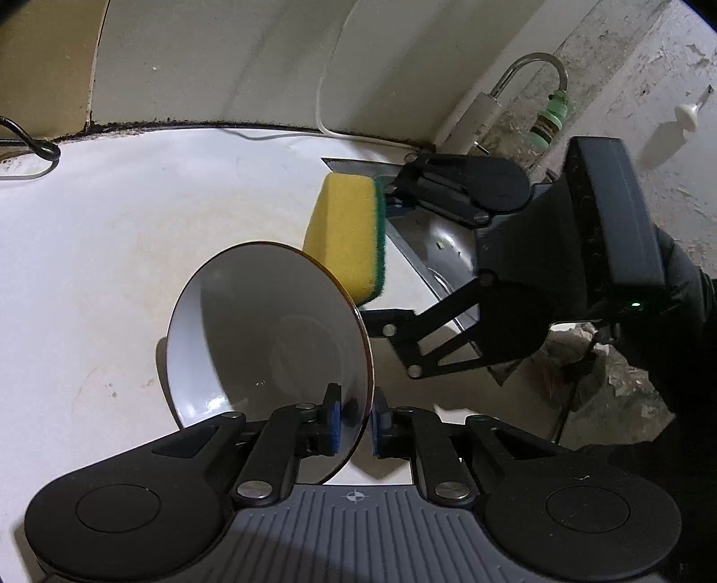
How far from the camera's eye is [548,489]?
0.053m

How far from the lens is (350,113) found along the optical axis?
1.497 feet

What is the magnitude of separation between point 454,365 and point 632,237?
0.101m

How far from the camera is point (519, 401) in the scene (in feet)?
1.027

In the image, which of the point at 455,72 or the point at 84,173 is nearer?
the point at 84,173

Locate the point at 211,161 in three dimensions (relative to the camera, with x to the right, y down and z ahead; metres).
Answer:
(-0.151, -0.161, 0.307)

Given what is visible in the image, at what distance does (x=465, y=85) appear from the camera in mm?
511

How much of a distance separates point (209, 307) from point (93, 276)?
0.384 feet

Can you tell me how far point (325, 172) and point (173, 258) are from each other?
9.49 inches

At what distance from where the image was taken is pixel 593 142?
0.091 m

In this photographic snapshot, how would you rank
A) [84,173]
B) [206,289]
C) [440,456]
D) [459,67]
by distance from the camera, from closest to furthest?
1. [440,456]
2. [206,289]
3. [84,173]
4. [459,67]

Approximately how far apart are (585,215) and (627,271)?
0.032m

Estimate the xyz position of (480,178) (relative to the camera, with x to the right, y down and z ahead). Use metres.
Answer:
(0.069, -0.074, 0.164)

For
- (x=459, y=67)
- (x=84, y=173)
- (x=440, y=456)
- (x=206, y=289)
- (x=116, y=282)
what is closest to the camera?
(x=440, y=456)

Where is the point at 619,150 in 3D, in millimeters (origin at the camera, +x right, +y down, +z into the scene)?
(101, -62, 85)

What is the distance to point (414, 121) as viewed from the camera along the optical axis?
1.801 feet

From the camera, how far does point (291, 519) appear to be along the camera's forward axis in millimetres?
51

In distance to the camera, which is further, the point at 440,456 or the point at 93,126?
the point at 93,126

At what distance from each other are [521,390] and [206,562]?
13.92 inches

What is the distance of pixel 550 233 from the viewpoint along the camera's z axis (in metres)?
0.139

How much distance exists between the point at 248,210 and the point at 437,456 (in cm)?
27.6

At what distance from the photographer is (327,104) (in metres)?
0.418

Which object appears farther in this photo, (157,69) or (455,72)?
(455,72)
